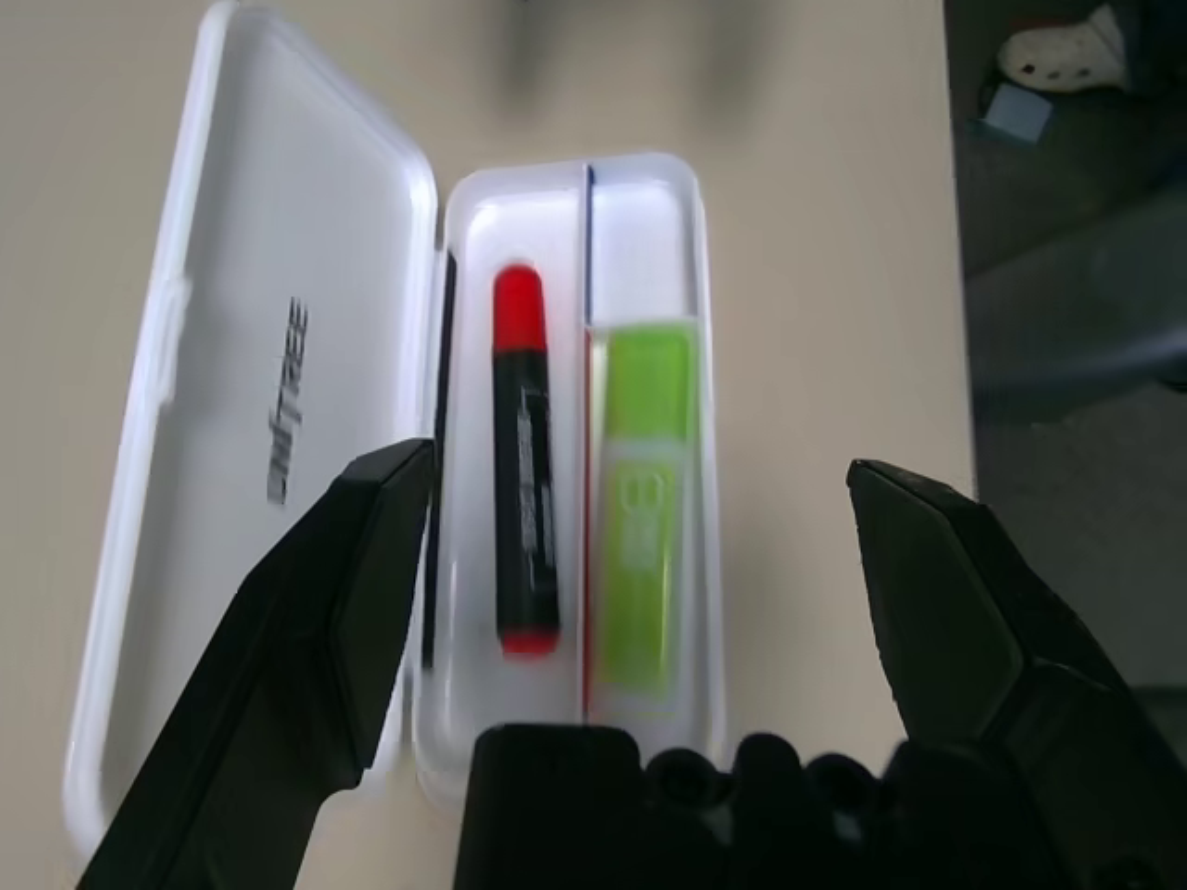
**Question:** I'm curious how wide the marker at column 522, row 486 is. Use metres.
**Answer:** I'd estimate 0.016 metres.

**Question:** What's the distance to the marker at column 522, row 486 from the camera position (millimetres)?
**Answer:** Roughly 215 millimetres.

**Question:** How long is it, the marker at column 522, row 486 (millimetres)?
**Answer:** 123 millimetres end to end.

